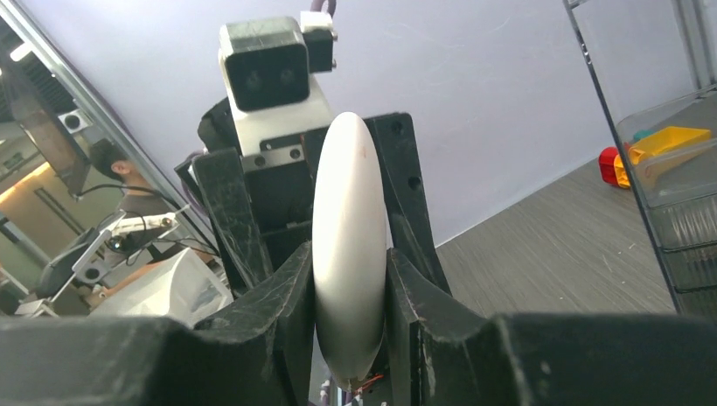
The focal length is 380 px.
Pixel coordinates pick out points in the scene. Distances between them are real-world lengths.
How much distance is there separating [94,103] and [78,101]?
2.9 centimetres

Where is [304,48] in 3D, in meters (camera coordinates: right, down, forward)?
(-0.027, -0.079, 0.194)

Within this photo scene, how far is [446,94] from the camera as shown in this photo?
2.412ft

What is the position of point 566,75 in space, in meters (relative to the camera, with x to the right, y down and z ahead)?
(0.403, -0.247, 0.733)

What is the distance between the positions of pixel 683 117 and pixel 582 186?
0.796ft

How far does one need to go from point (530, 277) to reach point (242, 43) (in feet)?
1.709

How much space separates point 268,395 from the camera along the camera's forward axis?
0.060 metres

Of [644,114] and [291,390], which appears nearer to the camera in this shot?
[291,390]

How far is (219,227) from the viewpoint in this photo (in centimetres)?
18.4

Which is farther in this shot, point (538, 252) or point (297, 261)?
point (538, 252)

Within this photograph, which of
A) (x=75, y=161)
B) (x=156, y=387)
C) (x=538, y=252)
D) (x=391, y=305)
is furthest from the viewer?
(x=75, y=161)

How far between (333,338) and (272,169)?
5.02 inches

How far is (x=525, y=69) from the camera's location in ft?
2.378

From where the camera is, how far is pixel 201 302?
0.658 meters

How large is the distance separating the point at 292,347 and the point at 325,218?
0.040 meters

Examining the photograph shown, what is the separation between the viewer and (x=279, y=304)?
0.087m

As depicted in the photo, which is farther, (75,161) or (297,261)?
(75,161)

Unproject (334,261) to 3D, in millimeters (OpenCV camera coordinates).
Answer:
(-7, 16, 105)

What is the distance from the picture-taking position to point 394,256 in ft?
0.415

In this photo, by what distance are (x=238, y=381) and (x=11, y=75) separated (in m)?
0.829

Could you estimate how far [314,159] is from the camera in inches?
8.27

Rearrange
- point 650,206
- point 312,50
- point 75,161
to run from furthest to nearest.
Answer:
1. point 75,161
2. point 650,206
3. point 312,50

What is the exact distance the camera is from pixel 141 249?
29.29 inches
